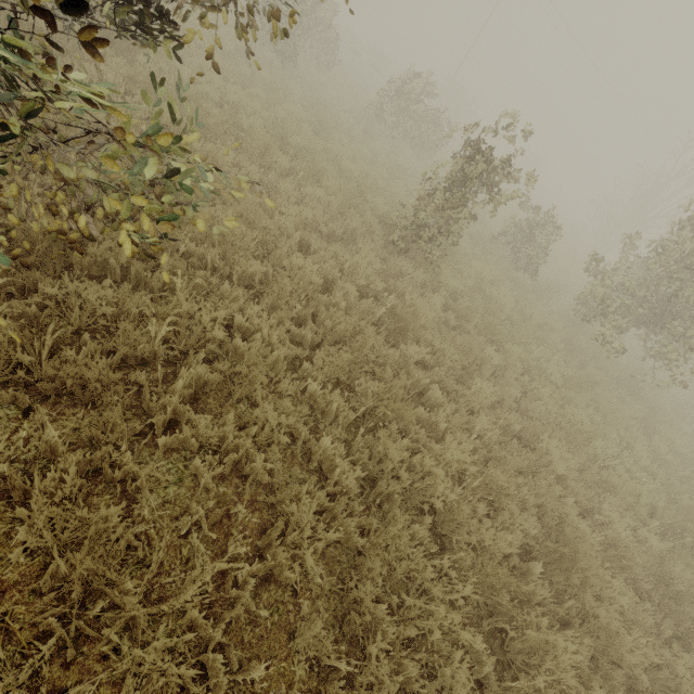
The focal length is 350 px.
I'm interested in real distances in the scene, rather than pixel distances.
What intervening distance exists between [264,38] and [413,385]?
51.0 feet

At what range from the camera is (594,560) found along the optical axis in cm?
392

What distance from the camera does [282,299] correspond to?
15.1ft

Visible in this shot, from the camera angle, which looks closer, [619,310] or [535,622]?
[535,622]

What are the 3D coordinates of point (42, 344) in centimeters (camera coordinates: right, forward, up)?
(-258, 295, 2)

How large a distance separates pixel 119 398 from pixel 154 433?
42 centimetres

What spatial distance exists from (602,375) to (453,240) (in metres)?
5.18

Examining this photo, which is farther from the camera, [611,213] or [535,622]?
[611,213]

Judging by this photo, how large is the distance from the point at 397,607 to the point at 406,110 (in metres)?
18.0

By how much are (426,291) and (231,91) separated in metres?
7.20

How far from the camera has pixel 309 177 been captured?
26.7ft

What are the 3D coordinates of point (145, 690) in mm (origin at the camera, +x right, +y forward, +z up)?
(-1204, 2076, -2053)

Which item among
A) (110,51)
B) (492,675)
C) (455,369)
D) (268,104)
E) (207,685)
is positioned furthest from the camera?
(268,104)

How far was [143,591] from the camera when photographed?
7.95 ft

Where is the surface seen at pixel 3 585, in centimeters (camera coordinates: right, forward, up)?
(-212, 214, -147)

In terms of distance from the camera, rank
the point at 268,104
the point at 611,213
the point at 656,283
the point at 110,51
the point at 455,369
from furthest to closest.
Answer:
the point at 611,213 → the point at 268,104 → the point at 656,283 → the point at 110,51 → the point at 455,369

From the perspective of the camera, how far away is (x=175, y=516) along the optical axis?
281cm

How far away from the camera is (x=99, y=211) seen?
101 inches

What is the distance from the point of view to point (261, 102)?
29.1ft

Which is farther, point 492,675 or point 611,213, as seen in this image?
point 611,213

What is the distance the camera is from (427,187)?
13156mm

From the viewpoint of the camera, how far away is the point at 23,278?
131 inches
